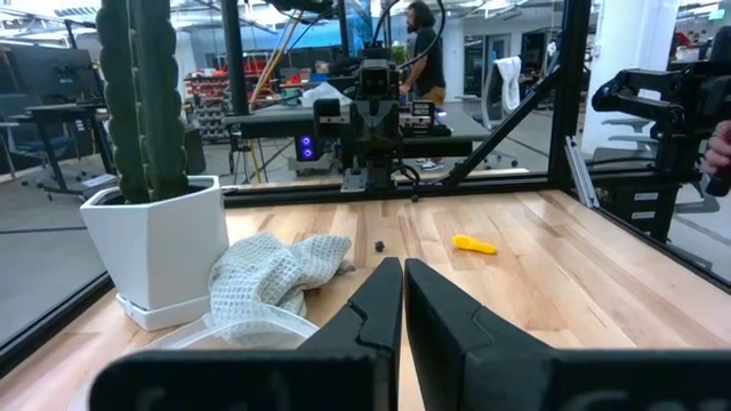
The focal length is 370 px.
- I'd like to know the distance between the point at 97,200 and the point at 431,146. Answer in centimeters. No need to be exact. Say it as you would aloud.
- Seventy-nine centimetres
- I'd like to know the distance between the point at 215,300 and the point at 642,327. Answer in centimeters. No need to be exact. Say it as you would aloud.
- Forty-three centimetres
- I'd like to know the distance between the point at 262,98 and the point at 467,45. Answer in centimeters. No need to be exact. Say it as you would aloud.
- Three hundred eighty-four centimetres
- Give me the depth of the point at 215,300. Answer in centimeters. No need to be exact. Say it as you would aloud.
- Thirty-six centimetres
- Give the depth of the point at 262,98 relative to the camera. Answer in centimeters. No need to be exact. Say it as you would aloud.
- One hundred twenty-six centimetres
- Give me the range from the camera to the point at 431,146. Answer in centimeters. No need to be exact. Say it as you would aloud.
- One hundred one centimetres
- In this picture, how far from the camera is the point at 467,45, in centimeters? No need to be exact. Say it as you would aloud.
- Four hundred thirty-nine centimetres
